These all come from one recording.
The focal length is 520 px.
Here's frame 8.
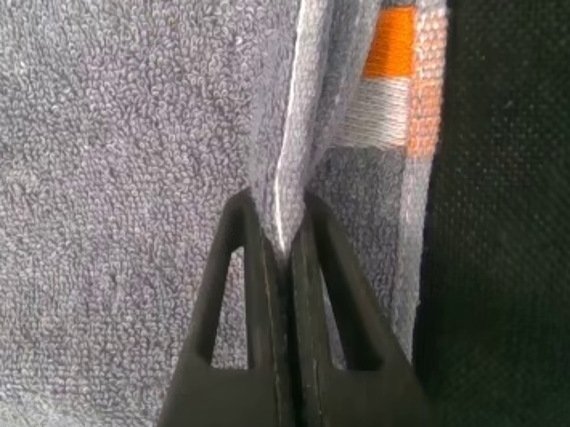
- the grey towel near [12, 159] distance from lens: 139 millimeters
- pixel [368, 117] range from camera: 126 millimeters
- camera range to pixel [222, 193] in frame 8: 132 millimeters
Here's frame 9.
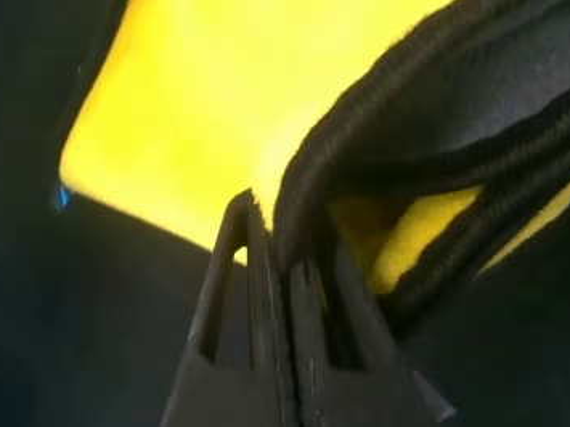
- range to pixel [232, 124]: 233 millimeters
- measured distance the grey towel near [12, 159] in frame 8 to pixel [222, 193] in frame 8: 61 millimeters
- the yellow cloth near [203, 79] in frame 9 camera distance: 240 millimeters
